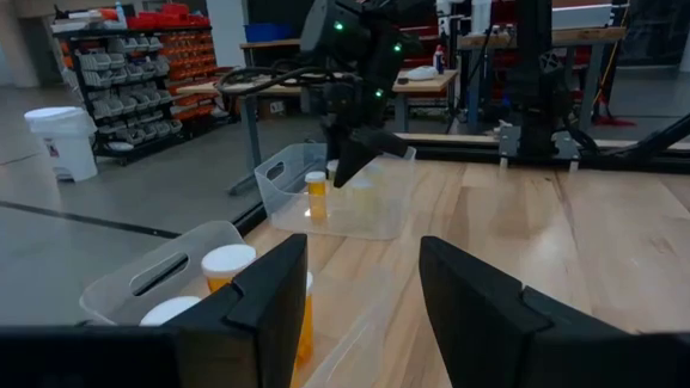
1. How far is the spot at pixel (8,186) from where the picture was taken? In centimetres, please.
Depth: 341.8 centimetres.
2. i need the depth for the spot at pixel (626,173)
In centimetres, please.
It's 62.4 centimetres away.
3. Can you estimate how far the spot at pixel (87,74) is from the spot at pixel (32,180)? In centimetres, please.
Straight line: 115.0 centimetres.
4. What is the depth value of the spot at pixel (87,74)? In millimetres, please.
Maybe 3727 millimetres.
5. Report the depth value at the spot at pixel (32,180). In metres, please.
I'd estimate 3.533 metres.
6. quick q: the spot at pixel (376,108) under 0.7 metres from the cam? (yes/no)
Yes.
